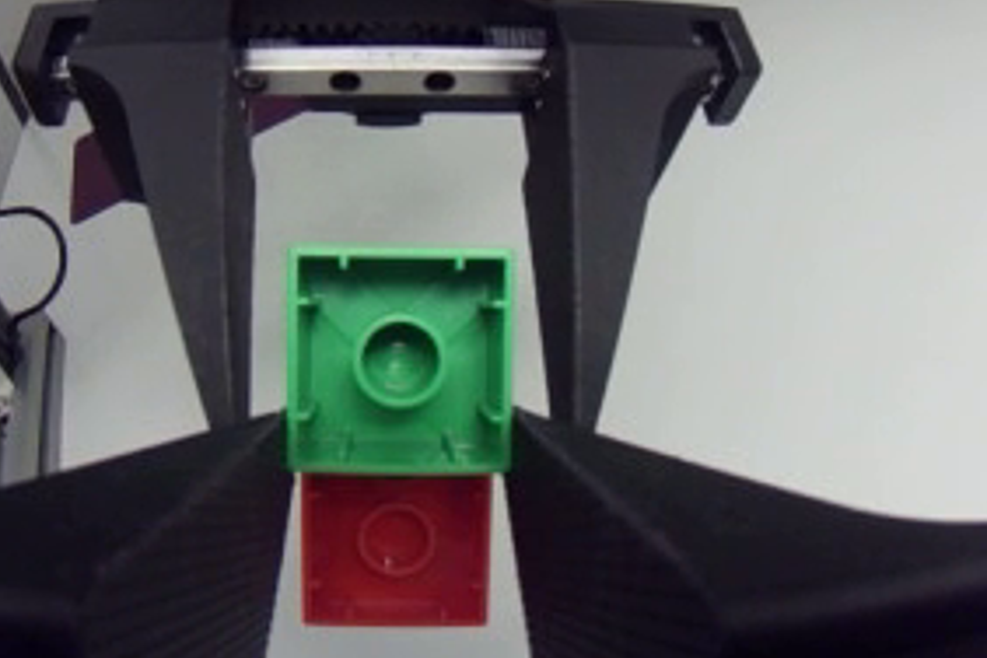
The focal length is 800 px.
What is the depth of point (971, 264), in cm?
34.5
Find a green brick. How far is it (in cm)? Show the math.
Pixel: (397, 313)
Edges: (396, 474), (401, 250)
Span in pixels = √((401 − 396)² + (474 − 250)²) = 224 px
Physical span ≈ 3.2 cm
Distance from the camera = focal length × physical span ÷ span in pixels = 800 × 3.2 ÷ 224 = 11.4 cm
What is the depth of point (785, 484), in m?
0.293
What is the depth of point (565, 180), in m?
0.139
